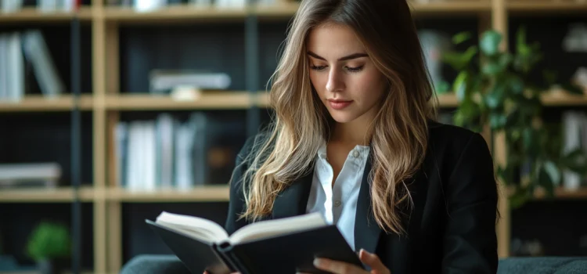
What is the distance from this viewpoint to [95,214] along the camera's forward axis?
3.38m

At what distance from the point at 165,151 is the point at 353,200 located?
1.67 m

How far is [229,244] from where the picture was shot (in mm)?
1228

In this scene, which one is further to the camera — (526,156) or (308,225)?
(526,156)

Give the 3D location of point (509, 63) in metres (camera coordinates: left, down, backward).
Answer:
(-0.81, -0.27, -2.57)

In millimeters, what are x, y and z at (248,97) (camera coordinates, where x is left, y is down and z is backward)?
(201, -176, -3080)

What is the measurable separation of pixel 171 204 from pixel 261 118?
61 centimetres

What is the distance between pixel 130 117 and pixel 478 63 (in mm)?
1689

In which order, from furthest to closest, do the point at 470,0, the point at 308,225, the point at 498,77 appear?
the point at 470,0, the point at 498,77, the point at 308,225

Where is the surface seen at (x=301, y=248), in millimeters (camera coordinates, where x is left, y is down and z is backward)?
(-14, 196, -1211)

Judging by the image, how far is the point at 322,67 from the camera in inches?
61.2

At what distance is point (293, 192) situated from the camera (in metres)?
1.60

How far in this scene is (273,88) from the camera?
1.69 m

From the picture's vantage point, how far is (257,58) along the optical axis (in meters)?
3.23

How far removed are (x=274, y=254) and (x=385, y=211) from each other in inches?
13.2

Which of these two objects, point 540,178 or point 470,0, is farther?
point 470,0

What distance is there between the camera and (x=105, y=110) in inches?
125

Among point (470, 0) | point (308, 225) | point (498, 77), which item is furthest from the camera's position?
point (470, 0)

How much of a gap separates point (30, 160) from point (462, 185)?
2593 millimetres

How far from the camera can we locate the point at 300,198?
1596 millimetres

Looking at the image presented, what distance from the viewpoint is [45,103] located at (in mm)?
3111

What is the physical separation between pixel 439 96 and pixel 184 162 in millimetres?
1174
